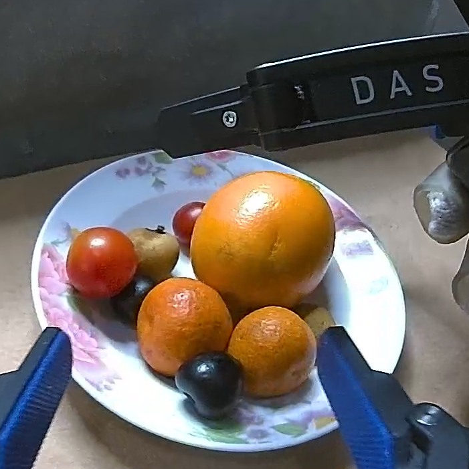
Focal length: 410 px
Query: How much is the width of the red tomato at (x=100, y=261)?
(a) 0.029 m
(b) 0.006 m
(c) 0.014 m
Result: a
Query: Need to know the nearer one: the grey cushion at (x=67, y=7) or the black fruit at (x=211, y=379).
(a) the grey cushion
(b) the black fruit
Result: b
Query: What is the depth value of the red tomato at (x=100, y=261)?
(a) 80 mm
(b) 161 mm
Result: b
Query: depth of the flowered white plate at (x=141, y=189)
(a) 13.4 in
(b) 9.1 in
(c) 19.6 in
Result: b
